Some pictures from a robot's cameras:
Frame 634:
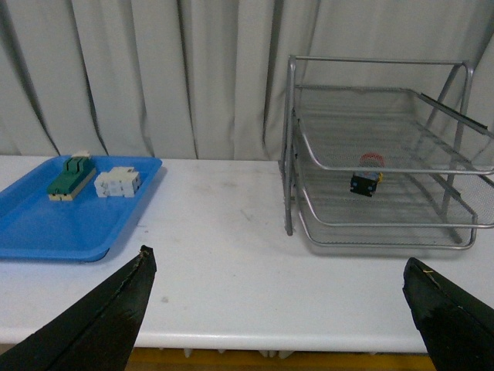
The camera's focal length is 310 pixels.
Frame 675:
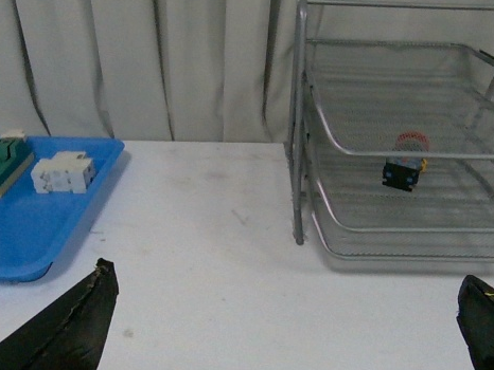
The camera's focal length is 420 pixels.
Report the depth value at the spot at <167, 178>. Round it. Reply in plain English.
Close to 65 cm.
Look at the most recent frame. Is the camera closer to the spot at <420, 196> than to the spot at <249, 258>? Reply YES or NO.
NO
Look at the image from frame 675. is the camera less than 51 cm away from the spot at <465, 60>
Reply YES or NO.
NO
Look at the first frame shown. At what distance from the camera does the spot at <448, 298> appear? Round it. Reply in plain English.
Around 8 cm.
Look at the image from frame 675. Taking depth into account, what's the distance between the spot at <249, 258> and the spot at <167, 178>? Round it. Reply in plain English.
Close to 22 cm.
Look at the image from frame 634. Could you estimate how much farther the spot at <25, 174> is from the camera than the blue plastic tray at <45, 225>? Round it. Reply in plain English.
Something like 15 cm.
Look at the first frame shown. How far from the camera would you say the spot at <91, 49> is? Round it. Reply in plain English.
Around 61 cm.
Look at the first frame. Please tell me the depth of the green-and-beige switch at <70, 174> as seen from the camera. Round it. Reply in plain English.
Around 62 cm.
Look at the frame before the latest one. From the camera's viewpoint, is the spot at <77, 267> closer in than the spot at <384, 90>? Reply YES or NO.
YES
